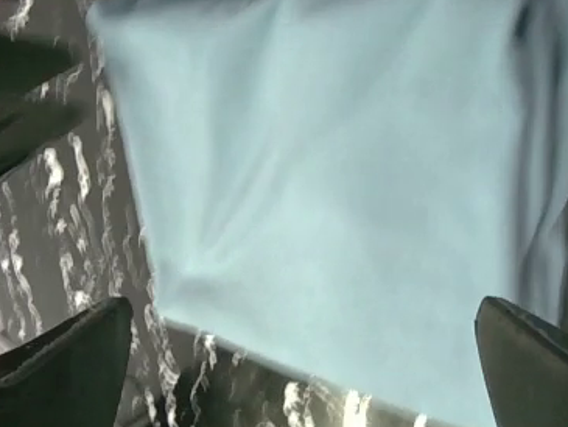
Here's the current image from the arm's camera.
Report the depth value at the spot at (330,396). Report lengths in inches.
Around 15.5 inches.

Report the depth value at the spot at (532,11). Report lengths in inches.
Around 7.8 inches.

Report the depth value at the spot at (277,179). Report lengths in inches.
Around 12.1 inches.

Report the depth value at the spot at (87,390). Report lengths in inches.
Around 4.7 inches.

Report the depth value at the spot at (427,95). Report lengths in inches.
Around 9.1 inches.

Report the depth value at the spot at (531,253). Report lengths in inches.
Around 9.2 inches.

